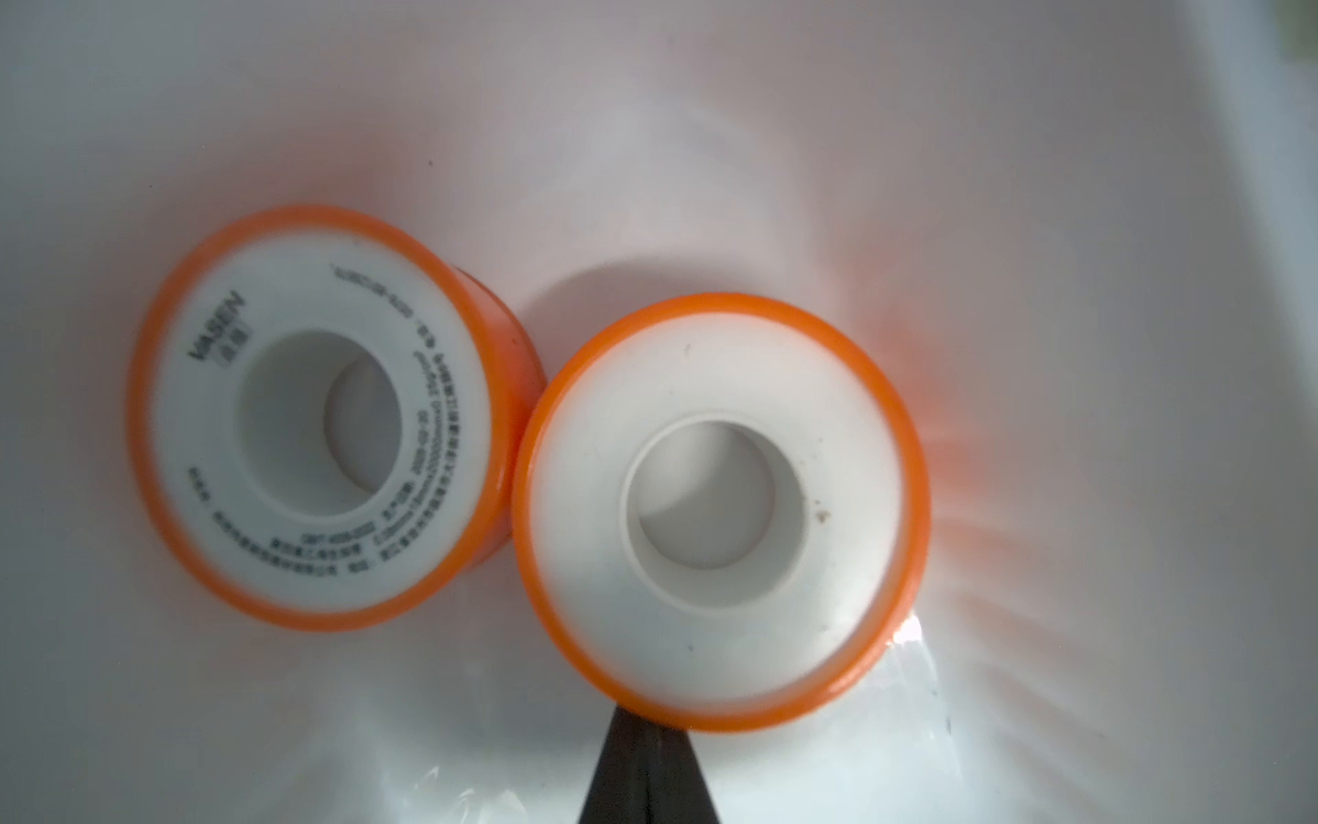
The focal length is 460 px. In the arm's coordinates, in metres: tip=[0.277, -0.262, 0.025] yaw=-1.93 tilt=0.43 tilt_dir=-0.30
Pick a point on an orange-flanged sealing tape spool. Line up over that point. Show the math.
Orange-flanged sealing tape spool: pixel (309, 299)
Where the gripper would land: (646, 671)
Offset right in the picture ≈ -0.057 m
Offset up in the picture ≈ 0.074 m
Picture right, in the arm's axes = (cos(yaw), sin(yaw)) = (cos(-1.93), sin(-1.93)) = (-0.352, -0.936)
Picture up, in the arm's axes = (-sin(yaw), cos(yaw)) = (0.936, -0.352)
Move = offset right · picture right + offset up · picture up = -0.057 · (-0.352, -0.936) + 0.074 · (0.936, -0.352) = (0.089, 0.027) m
Target = tip + move = (0.277, -0.262) + (0.089, 0.027) = (0.366, -0.235) m
Distance to move = √(0.089² + 0.027²) = 0.093 m
Lined up already (within 0.02 m)? 0.093 ≥ 0.02, so no
